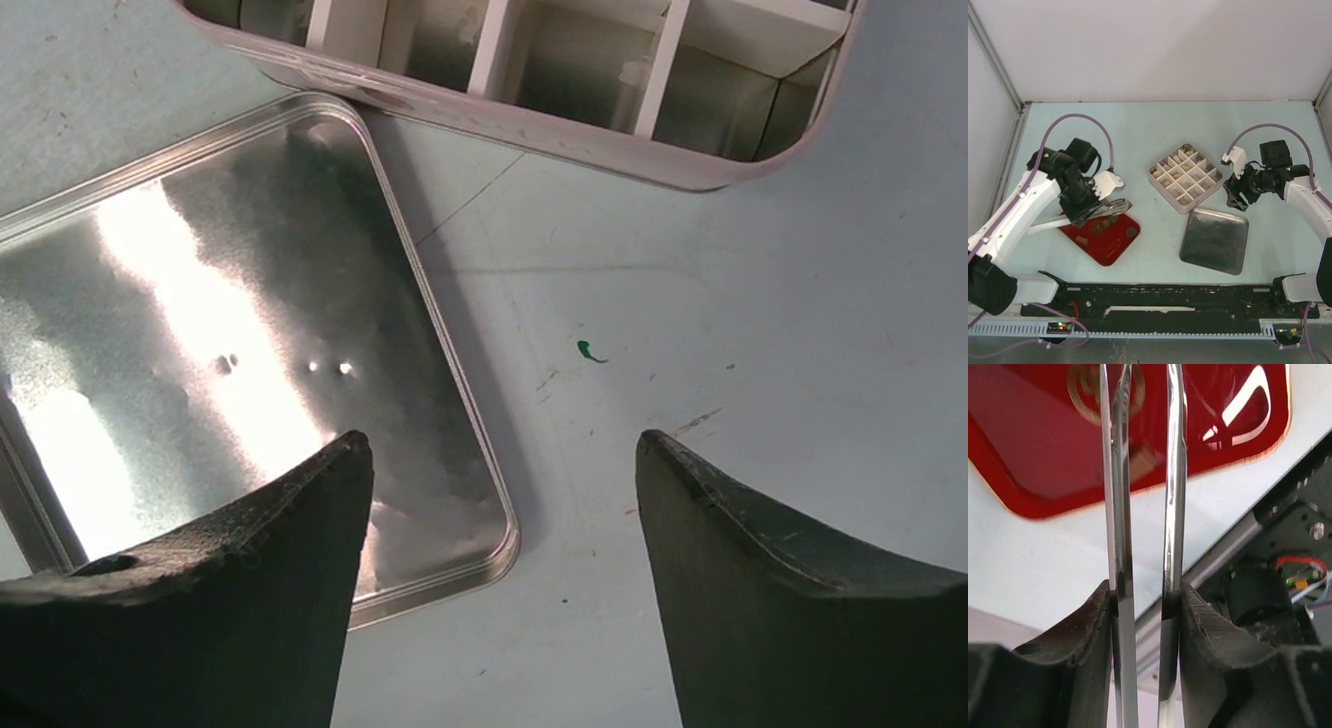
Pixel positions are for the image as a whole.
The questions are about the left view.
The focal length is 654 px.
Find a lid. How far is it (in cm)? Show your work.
Location: (205, 349)
Opposite edges: (0, 503), (442, 319)
Span in pixels = √((442 - 0)² + (503 - 319)²) = 479 px
Actual span ≈ 18.8 cm
Distance = focal length × actual span / span in pixels = 654 × 18.8 / 479 = 25.7 cm
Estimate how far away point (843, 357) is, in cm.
23.3
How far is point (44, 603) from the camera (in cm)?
4.4
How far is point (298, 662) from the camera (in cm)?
9.7
